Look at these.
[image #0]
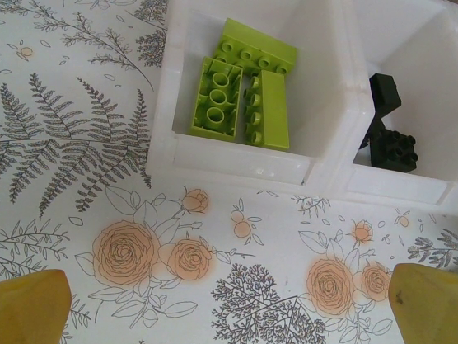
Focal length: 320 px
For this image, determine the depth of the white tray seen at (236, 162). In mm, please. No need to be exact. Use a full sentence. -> The distance between the lens and the white tray seen at (236, 162) is 202 mm.
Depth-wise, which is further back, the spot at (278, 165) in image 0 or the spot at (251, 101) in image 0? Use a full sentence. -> Measured from the camera, the farther of the spot at (278, 165) in image 0 and the spot at (251, 101) in image 0 is the spot at (251, 101) in image 0.
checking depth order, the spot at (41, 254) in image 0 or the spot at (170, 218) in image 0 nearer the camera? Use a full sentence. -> Between the spot at (41, 254) in image 0 and the spot at (170, 218) in image 0, the one closer to the camera is the spot at (41, 254) in image 0.
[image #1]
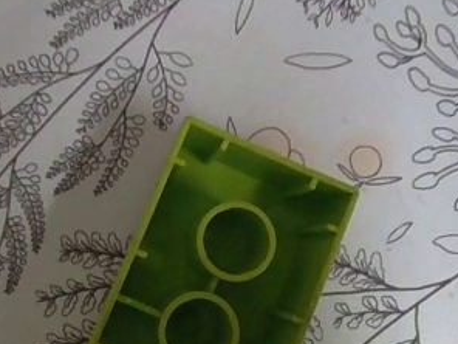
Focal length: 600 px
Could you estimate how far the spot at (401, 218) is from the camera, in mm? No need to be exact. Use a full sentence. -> In this image, the depth of the spot at (401, 218) is roughly 129 mm.
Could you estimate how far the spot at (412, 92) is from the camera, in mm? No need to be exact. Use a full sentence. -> From where the picture was taken, the spot at (412, 92) is about 133 mm away.
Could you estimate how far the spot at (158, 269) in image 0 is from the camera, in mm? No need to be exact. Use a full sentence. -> The spot at (158, 269) in image 0 has a depth from the camera of 203 mm.
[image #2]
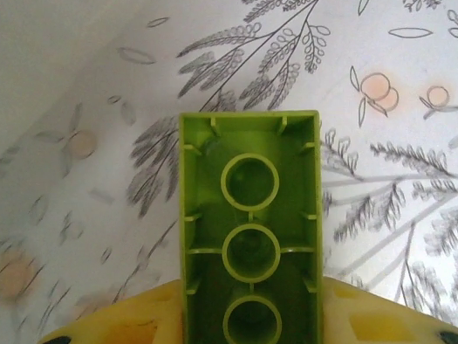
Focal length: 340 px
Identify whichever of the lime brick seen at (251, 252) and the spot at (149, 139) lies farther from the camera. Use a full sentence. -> Comparing the spot at (149, 139) and the lime brick seen at (251, 252), the more distant object is the spot at (149, 139).
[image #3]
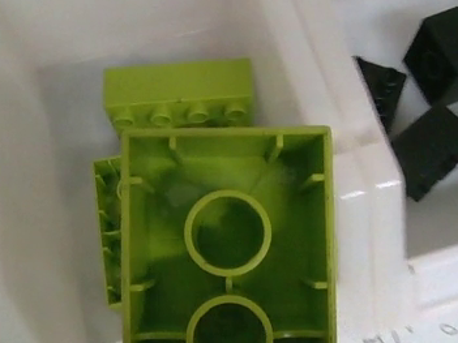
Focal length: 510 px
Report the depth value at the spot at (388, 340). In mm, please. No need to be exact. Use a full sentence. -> Judging by eye, the spot at (388, 340) is 208 mm from the camera.
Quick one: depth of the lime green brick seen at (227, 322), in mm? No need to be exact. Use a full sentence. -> The distance between the lens and the lime green brick seen at (227, 322) is 91 mm.
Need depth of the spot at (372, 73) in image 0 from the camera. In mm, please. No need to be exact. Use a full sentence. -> Judging by eye, the spot at (372, 73) in image 0 is 339 mm from the camera.
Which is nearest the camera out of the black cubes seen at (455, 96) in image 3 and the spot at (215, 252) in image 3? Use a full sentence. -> Comparing the black cubes seen at (455, 96) in image 3 and the spot at (215, 252) in image 3, the smaller distance from the camera belongs to the spot at (215, 252) in image 3.
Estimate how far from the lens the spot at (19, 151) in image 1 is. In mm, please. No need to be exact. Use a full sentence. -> In camera coordinates, the spot at (19, 151) in image 1 has a depth of 115 mm.
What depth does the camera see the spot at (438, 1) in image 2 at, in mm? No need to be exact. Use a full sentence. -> The depth of the spot at (438, 1) in image 2 is 109 mm.
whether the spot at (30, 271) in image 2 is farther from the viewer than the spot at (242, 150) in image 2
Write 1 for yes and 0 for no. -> 1
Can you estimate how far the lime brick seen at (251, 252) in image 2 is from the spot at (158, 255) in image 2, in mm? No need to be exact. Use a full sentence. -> The lime brick seen at (251, 252) in image 2 lies at a distance from the spot at (158, 255) in image 2 of about 36 mm.
